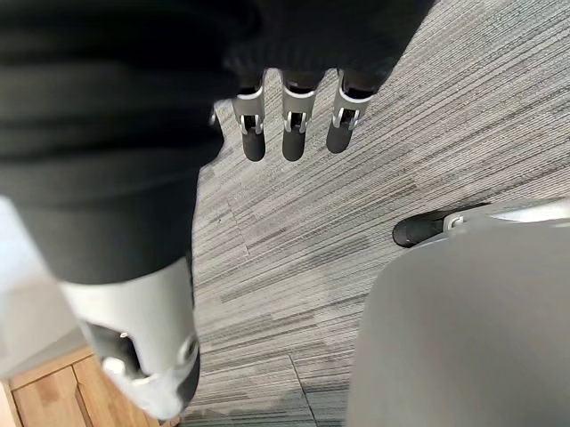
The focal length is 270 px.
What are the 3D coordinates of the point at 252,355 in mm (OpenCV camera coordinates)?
(-78, 404, 824)

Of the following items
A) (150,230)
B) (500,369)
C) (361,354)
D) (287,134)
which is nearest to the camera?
(150,230)

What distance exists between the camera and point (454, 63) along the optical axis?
0.494 meters

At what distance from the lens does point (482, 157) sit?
1.611ft

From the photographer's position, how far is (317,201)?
655mm

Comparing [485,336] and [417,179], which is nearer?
[485,336]

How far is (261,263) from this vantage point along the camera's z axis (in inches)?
30.25

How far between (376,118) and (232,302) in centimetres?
64.9

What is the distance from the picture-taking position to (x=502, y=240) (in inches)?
6.15

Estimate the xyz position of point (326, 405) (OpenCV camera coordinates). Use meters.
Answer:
(0.128, 0.479, 0.708)

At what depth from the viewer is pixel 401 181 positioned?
1.835ft

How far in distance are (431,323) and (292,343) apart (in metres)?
0.675

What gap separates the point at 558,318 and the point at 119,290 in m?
0.157

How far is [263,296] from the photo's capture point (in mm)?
779

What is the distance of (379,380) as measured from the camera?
0.125 m

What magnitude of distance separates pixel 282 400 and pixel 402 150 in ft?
2.445

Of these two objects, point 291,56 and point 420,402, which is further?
point 420,402

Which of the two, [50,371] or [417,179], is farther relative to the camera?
[50,371]

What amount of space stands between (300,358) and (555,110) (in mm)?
749

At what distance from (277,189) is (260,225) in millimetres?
117

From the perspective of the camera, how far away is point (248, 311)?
814mm

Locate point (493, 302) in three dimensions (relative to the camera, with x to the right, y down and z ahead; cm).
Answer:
(10.1, 3.7, 12.5)

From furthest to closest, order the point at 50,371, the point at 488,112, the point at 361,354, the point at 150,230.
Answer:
the point at 50,371
the point at 488,112
the point at 361,354
the point at 150,230
